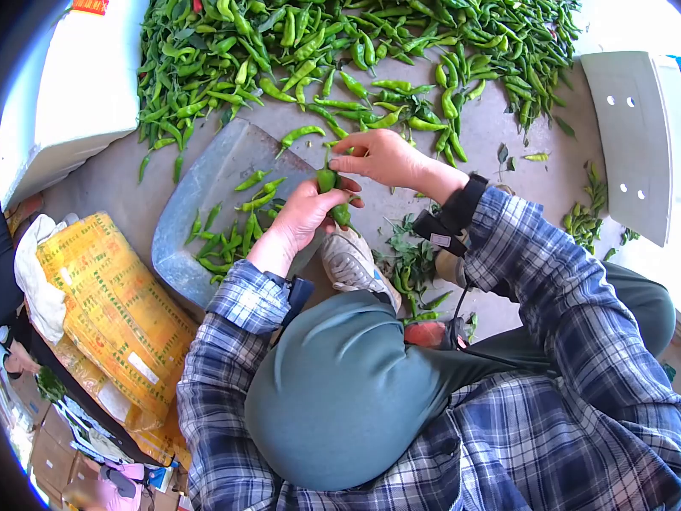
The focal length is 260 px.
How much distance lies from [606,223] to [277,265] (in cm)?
95.6

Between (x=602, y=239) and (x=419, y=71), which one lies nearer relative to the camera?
(x=419, y=71)

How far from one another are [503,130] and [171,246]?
738mm

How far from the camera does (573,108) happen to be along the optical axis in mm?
373

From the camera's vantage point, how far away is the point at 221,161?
0.434 m

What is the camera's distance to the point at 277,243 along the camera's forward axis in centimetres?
31.1

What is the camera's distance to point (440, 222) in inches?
11.30

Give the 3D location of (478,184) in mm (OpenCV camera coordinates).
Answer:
(144, -78, 242)

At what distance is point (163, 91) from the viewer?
13.90 inches

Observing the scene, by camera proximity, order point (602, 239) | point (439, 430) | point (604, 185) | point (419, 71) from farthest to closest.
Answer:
point (602, 239) > point (604, 185) > point (419, 71) > point (439, 430)

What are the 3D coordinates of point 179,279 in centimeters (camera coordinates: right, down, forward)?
(-31.9, 4.2, 44.1)

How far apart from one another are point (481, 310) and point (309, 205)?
0.552 m

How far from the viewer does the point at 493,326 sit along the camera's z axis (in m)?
0.650

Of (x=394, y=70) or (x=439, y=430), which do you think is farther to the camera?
(x=394, y=70)

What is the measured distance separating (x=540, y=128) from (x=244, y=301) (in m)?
0.673

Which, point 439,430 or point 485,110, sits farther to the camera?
point 485,110

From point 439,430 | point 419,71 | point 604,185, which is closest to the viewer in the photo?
point 439,430

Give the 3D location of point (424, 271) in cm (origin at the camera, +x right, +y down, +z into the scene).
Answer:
(18.1, 3.4, 54.7)

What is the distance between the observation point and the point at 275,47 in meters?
0.347

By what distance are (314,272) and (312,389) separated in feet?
1.266

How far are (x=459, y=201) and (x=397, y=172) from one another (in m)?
0.076

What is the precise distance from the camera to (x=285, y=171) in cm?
45.9

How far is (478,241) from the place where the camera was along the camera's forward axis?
252mm
